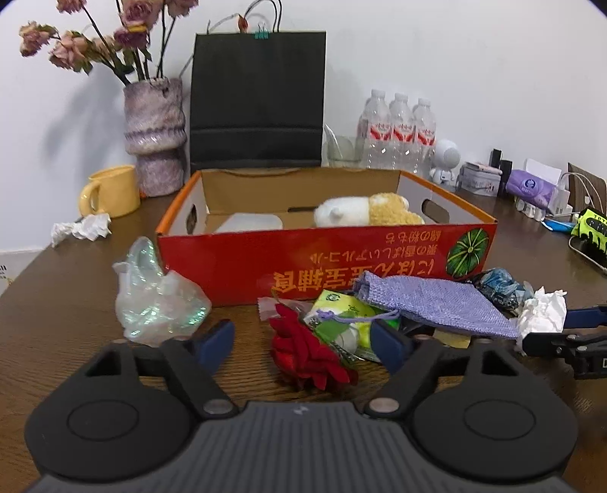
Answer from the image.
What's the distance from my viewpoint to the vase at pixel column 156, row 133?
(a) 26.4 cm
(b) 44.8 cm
b
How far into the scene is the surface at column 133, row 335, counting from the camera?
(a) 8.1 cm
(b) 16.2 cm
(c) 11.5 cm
b
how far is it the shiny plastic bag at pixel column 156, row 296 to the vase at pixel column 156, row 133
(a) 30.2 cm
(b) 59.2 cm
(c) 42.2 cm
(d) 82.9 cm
c
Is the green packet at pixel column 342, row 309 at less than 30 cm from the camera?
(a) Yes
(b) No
a
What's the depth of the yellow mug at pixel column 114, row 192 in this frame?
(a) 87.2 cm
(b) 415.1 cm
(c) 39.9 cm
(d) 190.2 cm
c
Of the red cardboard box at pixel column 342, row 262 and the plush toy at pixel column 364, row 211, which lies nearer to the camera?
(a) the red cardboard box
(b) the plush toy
a
